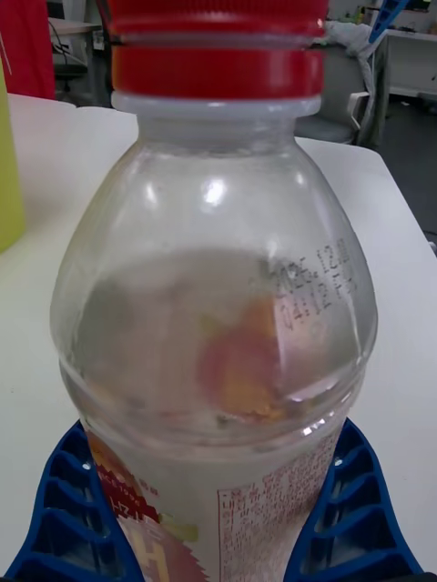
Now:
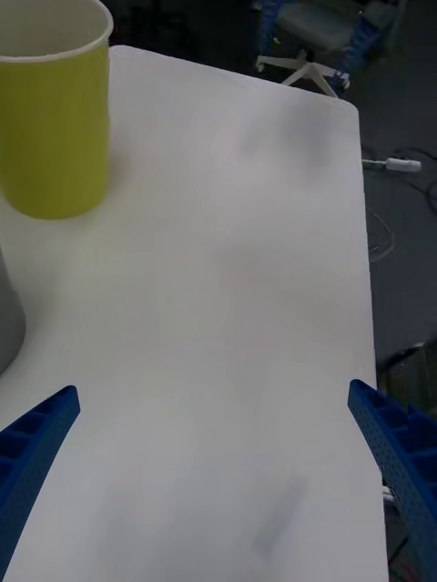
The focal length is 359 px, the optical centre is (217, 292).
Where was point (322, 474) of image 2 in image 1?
out of view
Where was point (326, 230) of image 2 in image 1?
[385, 283]
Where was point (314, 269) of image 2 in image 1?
[385, 347]
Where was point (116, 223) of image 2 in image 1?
[16, 282]
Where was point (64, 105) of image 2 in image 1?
out of view
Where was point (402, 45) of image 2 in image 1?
[387, 147]
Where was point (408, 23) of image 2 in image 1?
[387, 131]
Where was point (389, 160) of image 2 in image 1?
hidden
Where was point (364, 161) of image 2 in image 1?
hidden
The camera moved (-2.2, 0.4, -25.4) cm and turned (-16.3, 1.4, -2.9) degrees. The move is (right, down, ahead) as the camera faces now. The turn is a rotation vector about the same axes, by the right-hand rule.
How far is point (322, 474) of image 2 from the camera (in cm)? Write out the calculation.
Match in image 1: out of view, so can't triangulate
Estimated depth ≈ 38.2 cm
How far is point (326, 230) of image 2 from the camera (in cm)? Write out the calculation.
Match in image 1: (385, 283)
Lens distortion: small
With the camera's turn undone = (385, 283) rotated by (16.3, -1.4, 2.9) degrees = (385, 187)
Shift in x = 385 − 326 = 59 px
Pixels from centre = 385 − 217 = 168 px
Depth = (focal length × move right − pixels from centre × move ahead) ÷ shift = (359 × (-2.2) − 168 × (-25.4)) ÷ 59 = (-789.8 − (-4267.2)) ÷ 59 = 3477.4 ÷ 59 = 58.9 cm
